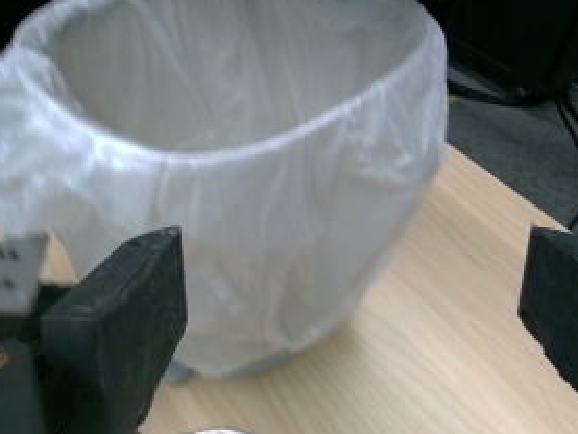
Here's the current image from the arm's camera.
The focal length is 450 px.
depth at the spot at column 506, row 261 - 17.1 inches
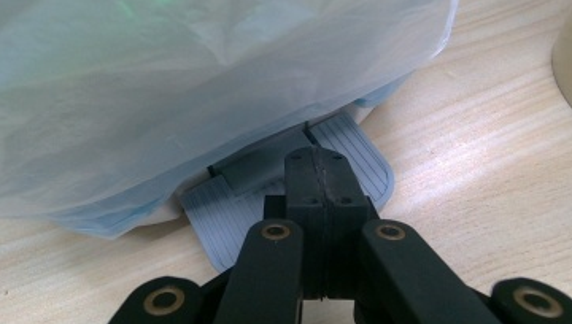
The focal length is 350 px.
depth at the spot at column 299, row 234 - 2.7 inches
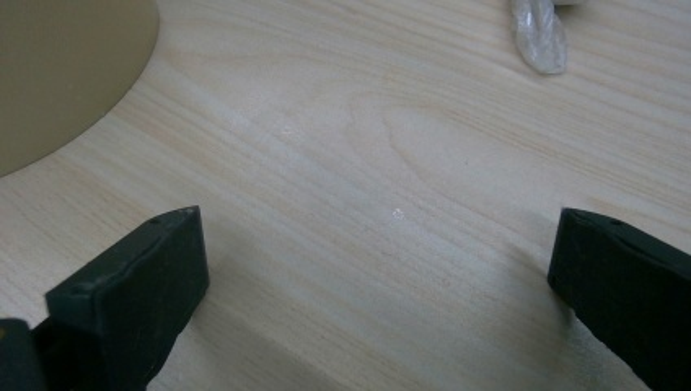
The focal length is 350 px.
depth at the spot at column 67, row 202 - 4.2 inches
